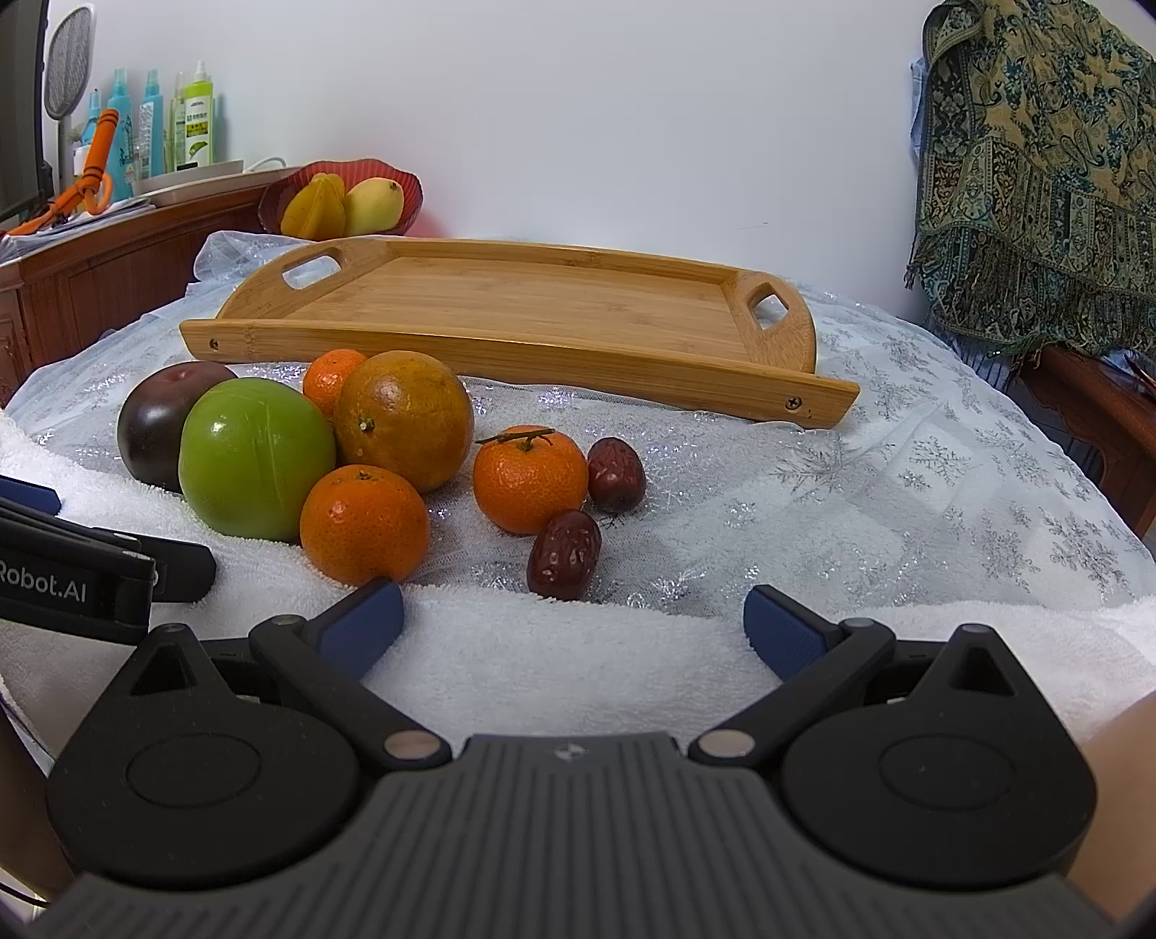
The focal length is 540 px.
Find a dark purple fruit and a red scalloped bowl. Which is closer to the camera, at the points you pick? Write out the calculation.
Dark purple fruit: at (560, 568), depth ≈ 15.7 cm
Red scalloped bowl: at (279, 187), depth ≈ 58.5 cm
Compare the depths: 15.7 < 58.5
Closer: dark purple fruit
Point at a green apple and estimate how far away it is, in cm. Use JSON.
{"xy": [259, 445], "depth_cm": 14.9}
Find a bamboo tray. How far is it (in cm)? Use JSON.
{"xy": [668, 331], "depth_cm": 32.7}
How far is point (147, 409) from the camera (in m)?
0.17
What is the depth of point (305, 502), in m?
0.16
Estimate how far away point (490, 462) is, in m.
0.18
